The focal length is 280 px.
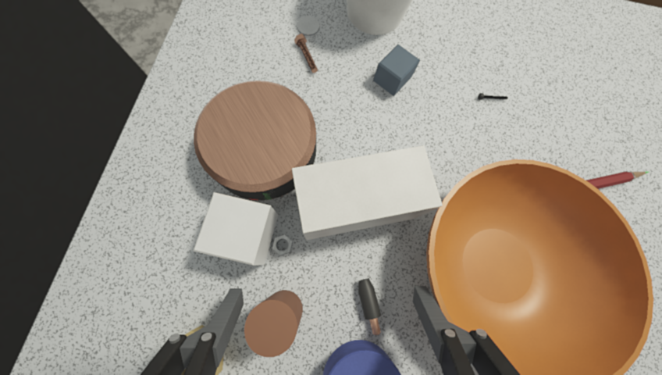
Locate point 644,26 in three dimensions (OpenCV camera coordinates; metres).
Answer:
(0.312, -0.161, 0.277)

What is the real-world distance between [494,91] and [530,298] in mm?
174

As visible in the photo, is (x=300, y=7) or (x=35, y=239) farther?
(x=35, y=239)

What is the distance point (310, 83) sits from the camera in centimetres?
24.3

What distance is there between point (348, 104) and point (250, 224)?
13.3 centimetres

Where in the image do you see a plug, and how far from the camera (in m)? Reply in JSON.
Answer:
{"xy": [369, 304], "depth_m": 0.187}

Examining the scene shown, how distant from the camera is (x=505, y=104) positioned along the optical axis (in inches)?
9.69

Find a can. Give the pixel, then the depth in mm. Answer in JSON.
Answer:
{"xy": [255, 139], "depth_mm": 189}

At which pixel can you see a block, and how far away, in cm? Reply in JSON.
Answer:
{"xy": [364, 191], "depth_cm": 16.6}

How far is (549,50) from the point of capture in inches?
10.38

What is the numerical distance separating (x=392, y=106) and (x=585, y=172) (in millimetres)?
170

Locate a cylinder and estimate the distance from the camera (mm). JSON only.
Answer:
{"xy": [274, 323], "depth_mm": 142}

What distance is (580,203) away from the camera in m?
0.190

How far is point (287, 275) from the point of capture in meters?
0.201

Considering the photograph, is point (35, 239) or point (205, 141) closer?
point (205, 141)

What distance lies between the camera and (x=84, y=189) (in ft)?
1.838

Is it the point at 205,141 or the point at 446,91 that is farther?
the point at 446,91

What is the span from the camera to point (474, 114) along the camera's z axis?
24.2 centimetres

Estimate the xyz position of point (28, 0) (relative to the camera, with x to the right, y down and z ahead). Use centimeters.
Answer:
(-43.8, -27.1, 40.2)

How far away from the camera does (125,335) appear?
0.186m

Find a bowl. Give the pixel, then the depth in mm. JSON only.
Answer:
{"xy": [542, 269], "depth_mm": 205}

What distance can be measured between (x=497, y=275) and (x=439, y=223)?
0.062 m

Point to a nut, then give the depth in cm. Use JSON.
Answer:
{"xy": [277, 241], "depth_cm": 20.0}
